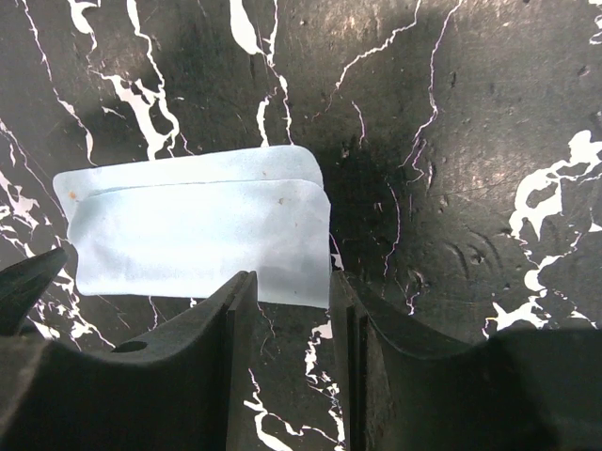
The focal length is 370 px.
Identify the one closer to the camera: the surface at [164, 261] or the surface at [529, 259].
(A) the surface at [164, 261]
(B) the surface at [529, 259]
B
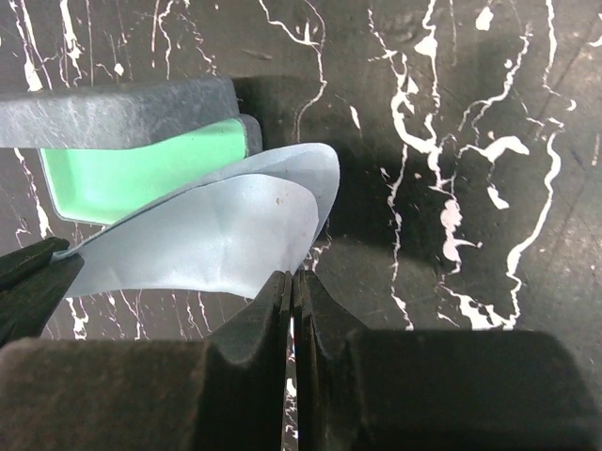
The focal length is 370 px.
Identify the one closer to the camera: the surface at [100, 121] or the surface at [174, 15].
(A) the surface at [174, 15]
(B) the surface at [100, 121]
B
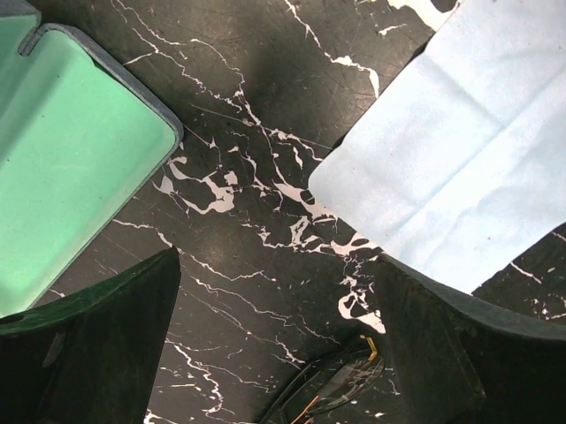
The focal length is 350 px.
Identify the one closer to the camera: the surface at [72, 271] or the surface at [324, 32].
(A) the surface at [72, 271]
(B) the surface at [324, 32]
B
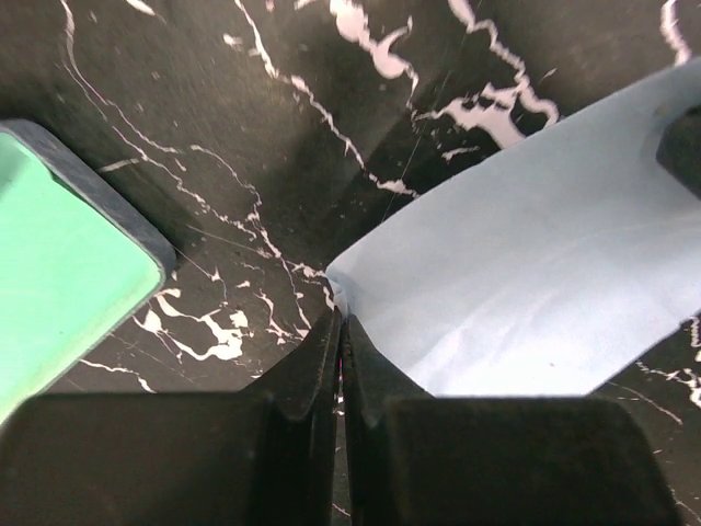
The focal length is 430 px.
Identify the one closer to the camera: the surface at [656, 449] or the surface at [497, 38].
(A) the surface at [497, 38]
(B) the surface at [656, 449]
A
